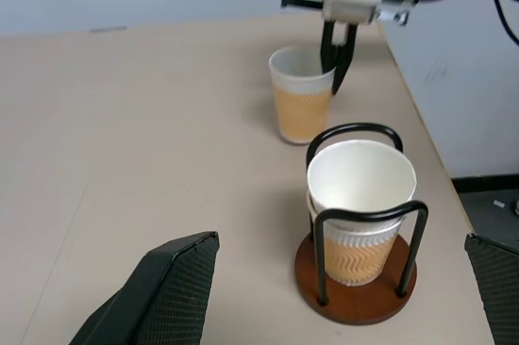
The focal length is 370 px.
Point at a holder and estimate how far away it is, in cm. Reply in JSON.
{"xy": [370, 303], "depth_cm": 29.8}
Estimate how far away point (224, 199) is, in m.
0.390
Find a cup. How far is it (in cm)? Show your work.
Position in the image: (300, 82)
Endpoints: (275, 98), (332, 90)
Span in pixels = sqrt((332 - 275)**2 + (98 - 90)**2) = 58 px
Physical span ~ 6.1 cm
Distance = focal length * physical span / span in pixels = 370 * 6.1 / 58 = 38.9 cm
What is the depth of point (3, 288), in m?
0.341
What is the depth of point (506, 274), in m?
0.084
